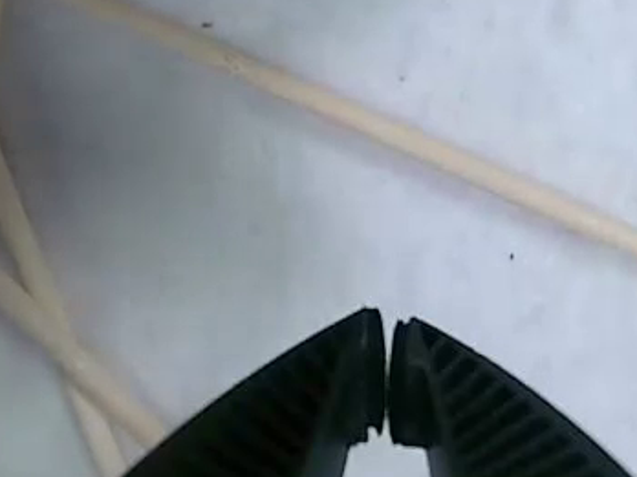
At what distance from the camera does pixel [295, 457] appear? 100 millimeters
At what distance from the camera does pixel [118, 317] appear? 180 millimeters
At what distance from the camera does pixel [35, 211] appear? 182 millimeters
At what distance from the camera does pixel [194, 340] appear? 177 millimeters
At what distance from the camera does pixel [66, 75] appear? 178 millimeters
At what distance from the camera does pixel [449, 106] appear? 164 millimeters
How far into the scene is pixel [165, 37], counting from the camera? 174 millimeters
